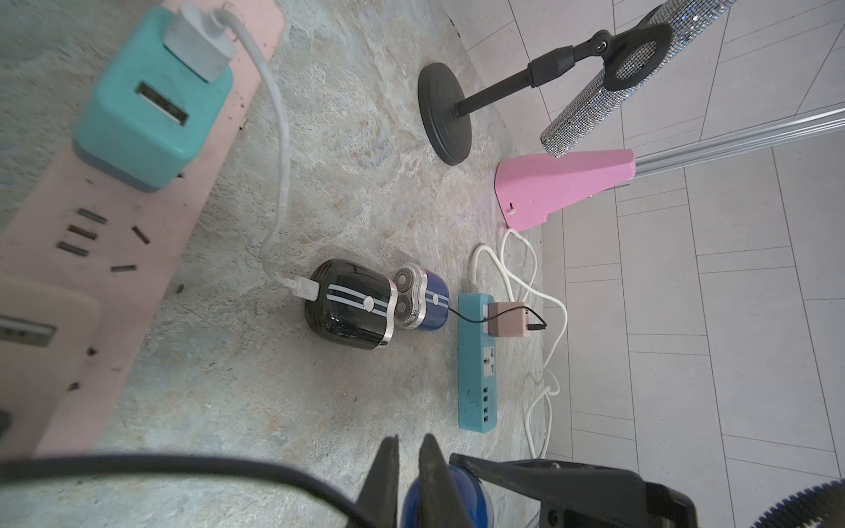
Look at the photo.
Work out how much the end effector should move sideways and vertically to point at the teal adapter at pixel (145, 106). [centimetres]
left: 8.4 centimetres, then up: 9.1 centimetres

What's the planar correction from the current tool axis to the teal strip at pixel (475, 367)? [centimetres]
right: 7.8 centimetres, then down: 15.9 centimetres

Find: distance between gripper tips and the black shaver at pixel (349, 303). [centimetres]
roughly 11.5 centimetres

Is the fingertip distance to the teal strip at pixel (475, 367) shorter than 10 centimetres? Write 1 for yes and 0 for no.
0

